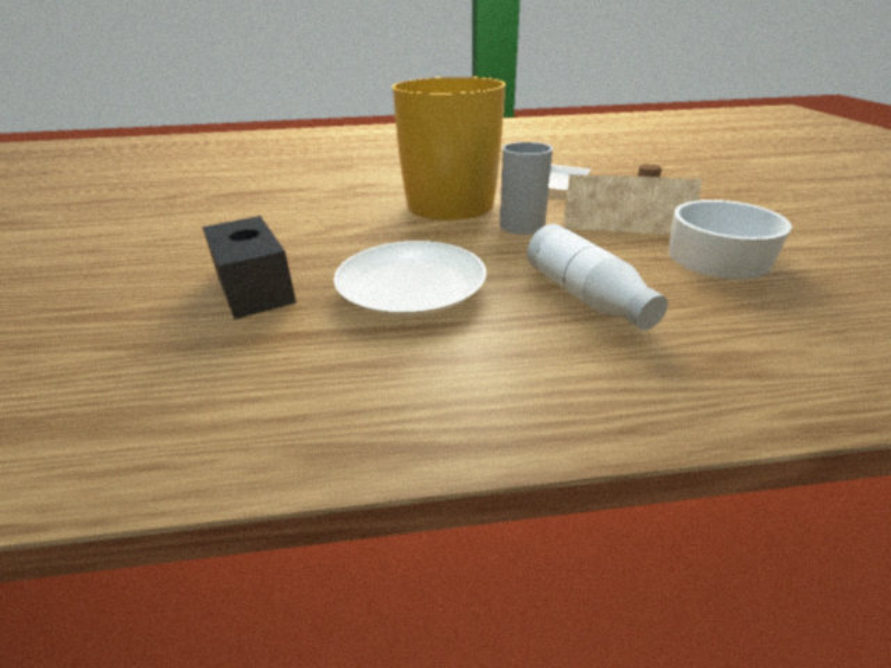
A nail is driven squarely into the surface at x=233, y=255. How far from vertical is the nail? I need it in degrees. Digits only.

2

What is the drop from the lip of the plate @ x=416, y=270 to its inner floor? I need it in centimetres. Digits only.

1.4

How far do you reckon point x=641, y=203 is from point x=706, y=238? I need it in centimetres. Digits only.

11.7

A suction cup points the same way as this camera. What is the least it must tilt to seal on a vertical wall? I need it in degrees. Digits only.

34

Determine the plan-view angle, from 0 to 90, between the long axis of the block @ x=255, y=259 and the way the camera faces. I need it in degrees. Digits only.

28

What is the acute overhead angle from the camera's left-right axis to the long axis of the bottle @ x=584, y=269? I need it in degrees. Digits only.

64

